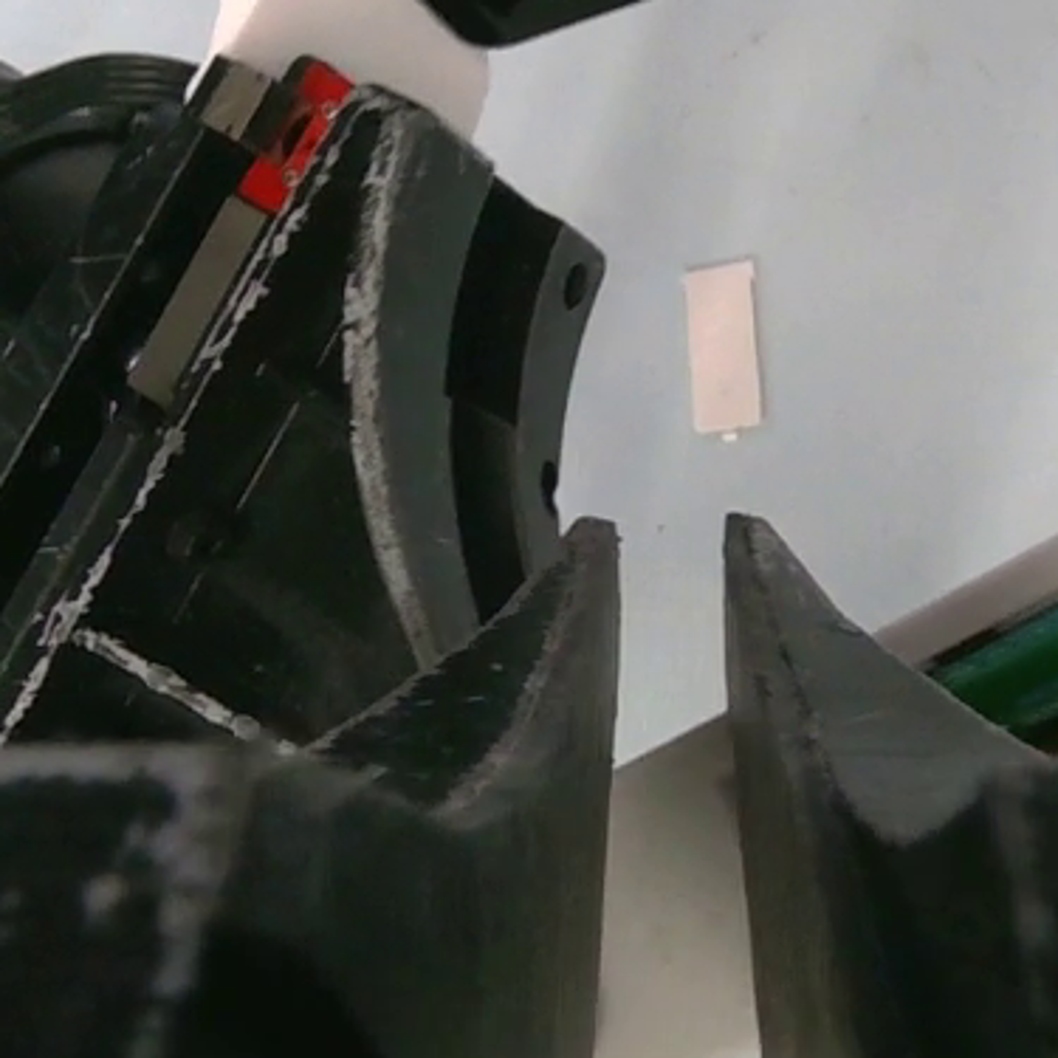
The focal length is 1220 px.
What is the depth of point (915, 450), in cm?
39.7
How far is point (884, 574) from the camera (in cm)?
38.8
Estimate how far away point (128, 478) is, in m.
0.146
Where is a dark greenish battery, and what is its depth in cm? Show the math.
Position in the image: (1036, 667)
Edge pixels: (1013, 626), (1052, 716)
Size in the image = sqrt((1052 - 1013)^2 + (716 - 626)^2) = 98 px
True size ≈ 1.0 cm
Depth = focal length * true size / size in the image = 1220 * 1.0 / 98 = 12.4 cm
